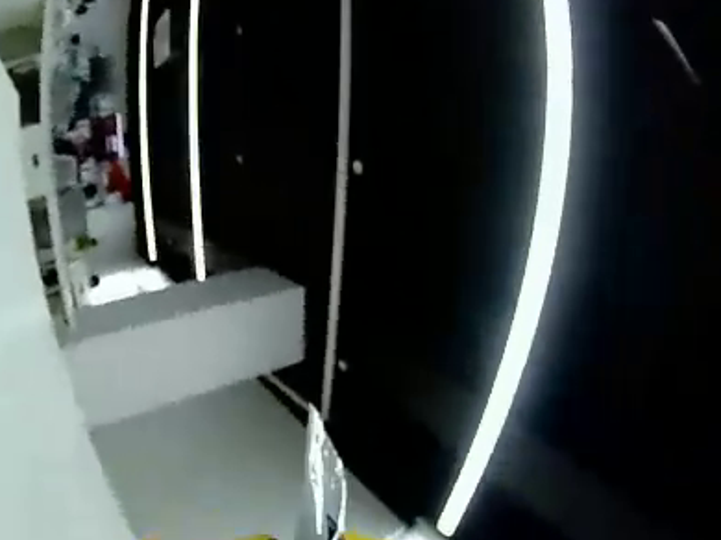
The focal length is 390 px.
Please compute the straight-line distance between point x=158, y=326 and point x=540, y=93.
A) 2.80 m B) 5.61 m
A)

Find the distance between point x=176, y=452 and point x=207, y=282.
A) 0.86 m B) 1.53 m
B)

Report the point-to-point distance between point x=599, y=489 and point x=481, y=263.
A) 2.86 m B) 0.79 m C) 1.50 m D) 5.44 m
C)

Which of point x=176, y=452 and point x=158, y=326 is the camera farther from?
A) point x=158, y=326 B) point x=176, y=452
B)

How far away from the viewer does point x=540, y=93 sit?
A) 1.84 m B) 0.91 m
A)

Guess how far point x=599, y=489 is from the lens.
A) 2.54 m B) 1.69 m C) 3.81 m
B)

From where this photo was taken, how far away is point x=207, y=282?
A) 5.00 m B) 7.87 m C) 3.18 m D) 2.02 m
C)

